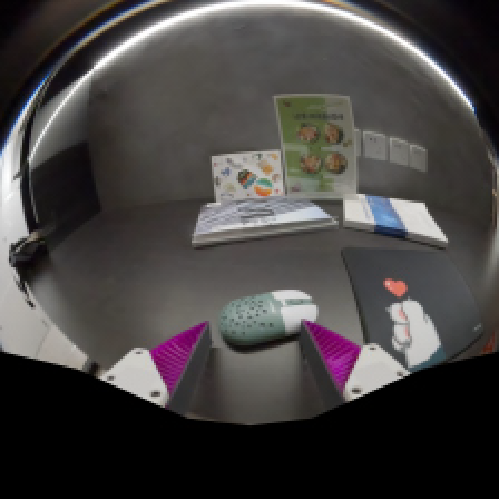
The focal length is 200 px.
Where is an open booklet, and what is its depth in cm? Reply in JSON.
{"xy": [259, 219], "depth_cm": 42.5}
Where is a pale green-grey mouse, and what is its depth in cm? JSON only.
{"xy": [266, 319], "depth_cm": 17.5}
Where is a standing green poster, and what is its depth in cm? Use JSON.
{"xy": [315, 148], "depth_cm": 44.9}
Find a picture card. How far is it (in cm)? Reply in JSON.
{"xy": [246, 174], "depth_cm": 55.4}
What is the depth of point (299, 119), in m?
0.414
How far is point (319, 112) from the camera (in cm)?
39.0
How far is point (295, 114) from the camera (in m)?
0.410
